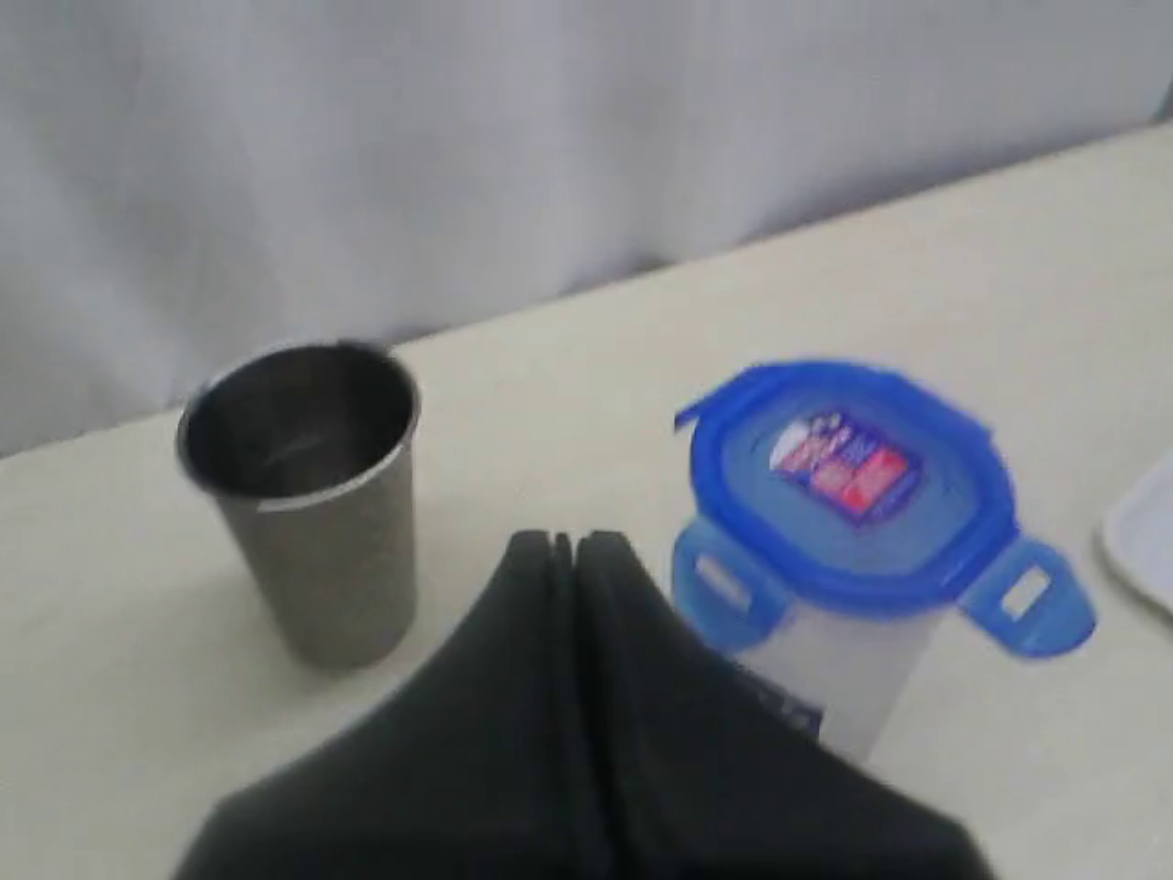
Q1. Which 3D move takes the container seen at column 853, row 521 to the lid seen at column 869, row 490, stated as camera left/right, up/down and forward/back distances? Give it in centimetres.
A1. right: 0.7 / up: 0.7 / forward: 0.8

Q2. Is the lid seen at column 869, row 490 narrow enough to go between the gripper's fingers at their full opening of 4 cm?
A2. no

